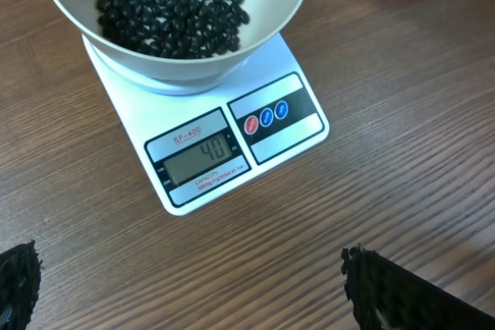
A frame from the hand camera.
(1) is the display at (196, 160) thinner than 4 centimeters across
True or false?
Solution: True
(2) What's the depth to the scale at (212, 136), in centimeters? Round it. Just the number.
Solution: 26
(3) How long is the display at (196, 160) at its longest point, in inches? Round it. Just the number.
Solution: 2
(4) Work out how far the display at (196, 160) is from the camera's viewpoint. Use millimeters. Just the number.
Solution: 252
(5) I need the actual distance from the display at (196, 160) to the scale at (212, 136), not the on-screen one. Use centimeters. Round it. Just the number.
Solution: 2
